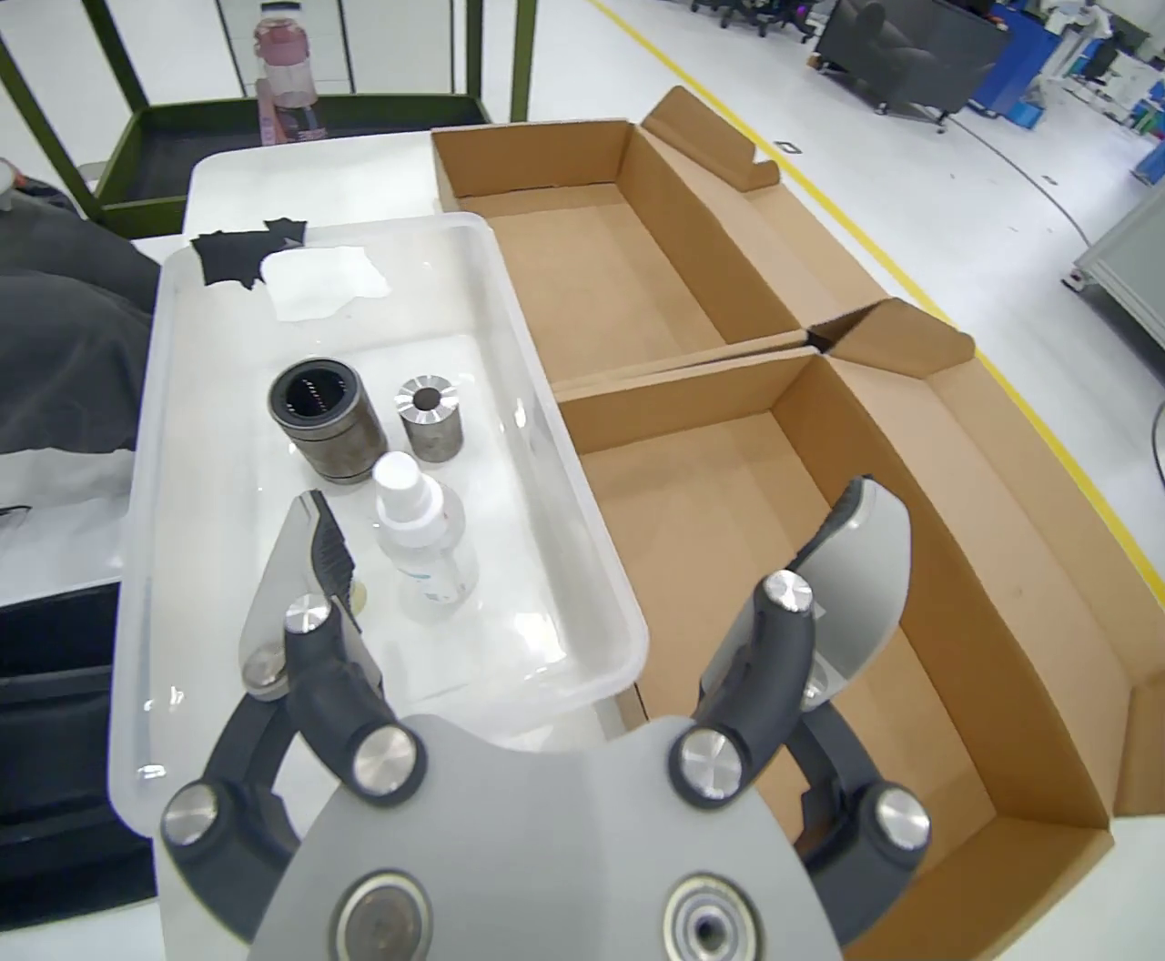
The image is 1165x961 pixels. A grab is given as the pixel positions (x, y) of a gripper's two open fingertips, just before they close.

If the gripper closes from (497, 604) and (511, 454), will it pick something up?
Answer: No

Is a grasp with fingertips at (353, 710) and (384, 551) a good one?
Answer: No

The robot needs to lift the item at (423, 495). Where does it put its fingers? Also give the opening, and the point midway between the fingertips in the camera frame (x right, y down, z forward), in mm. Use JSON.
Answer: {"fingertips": [[353, 541], [471, 491]], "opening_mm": 49, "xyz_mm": [-64, 22, 177]}

